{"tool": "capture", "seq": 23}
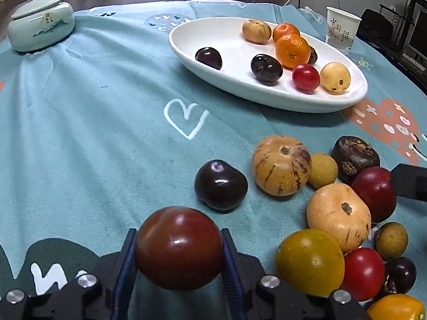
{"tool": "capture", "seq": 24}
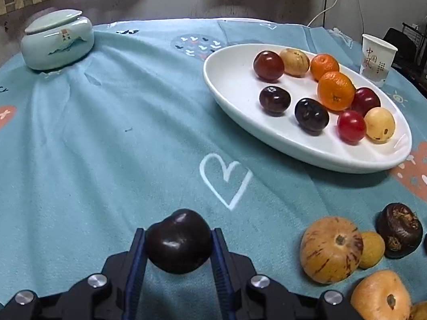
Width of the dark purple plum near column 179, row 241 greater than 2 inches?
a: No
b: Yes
a
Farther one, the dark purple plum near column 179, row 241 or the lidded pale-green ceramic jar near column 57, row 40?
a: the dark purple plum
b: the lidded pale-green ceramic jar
b
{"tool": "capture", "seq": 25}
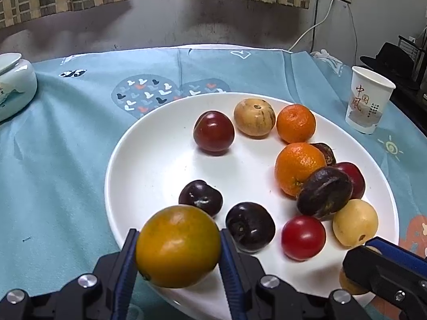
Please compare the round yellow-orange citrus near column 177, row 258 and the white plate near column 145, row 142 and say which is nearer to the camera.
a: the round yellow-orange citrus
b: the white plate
a
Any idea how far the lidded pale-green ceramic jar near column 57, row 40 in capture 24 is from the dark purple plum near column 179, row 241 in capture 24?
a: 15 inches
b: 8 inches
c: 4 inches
a
